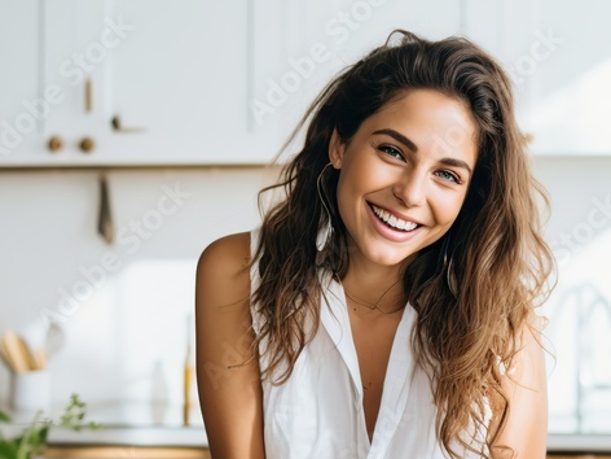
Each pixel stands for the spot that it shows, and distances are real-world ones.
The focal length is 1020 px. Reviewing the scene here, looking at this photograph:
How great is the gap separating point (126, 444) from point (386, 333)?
1.14m

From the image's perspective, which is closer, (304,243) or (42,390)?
(304,243)

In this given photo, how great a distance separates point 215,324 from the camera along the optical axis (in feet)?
5.75

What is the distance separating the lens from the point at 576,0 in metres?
2.89

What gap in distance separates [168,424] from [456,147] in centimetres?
144

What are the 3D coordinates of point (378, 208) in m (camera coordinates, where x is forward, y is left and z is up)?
(1.59, -0.11, 0.03)

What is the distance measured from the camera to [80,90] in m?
3.09

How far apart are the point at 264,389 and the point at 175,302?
1.67 metres

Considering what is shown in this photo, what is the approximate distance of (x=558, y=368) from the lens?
3.13m

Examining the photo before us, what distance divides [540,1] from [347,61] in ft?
1.88

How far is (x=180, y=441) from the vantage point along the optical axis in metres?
2.67

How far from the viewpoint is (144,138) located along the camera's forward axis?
3048 mm

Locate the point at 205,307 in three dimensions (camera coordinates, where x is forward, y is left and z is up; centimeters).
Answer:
(177, 17, -14)

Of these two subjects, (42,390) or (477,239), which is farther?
(42,390)

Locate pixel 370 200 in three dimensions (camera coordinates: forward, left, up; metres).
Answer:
(1.59, -0.10, 0.04)

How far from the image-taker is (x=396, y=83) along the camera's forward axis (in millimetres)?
1658

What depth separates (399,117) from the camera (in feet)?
5.29

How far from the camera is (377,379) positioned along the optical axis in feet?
5.82

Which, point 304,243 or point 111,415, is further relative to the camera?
point 111,415

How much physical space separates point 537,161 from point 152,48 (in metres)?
1.22

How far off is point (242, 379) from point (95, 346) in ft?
5.80
